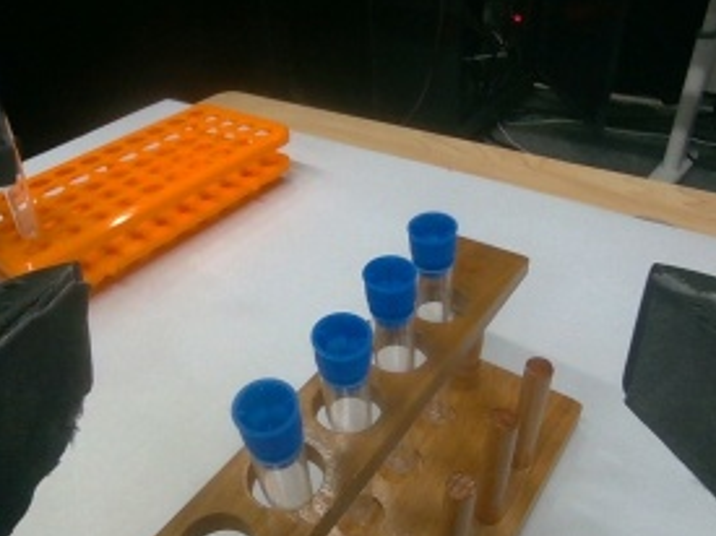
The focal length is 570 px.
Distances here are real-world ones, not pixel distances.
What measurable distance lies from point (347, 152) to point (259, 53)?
1.331 meters

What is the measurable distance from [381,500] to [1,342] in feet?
0.649

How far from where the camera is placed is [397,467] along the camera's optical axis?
0.805 ft

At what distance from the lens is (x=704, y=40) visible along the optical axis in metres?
1.445

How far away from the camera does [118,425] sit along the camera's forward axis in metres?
0.286

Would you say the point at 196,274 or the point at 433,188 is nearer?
the point at 196,274

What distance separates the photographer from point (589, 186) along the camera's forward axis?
1.615 ft

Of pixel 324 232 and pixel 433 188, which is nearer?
pixel 324 232

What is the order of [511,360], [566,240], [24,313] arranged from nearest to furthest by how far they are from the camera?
[24,313]
[511,360]
[566,240]

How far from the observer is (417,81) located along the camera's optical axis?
1.673 metres

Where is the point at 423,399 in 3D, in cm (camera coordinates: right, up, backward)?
(2.1, -4.3, -18.9)

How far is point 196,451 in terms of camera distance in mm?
273

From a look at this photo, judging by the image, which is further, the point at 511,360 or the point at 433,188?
the point at 433,188

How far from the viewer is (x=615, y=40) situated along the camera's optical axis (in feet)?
5.060

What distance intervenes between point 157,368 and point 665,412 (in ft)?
0.933

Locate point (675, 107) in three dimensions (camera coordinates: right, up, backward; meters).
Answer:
(1.093, 0.558, -2.065)

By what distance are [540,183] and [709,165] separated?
4.945 feet

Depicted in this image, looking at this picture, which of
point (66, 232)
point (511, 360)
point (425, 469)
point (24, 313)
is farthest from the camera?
point (66, 232)

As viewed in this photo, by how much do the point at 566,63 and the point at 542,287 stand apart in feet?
5.626

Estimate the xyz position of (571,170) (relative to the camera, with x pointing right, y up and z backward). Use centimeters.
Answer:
(18.5, 8.6, -51.6)

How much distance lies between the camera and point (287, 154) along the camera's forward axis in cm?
53.2

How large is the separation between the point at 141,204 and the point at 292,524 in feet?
0.945

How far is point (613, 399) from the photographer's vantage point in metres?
0.289
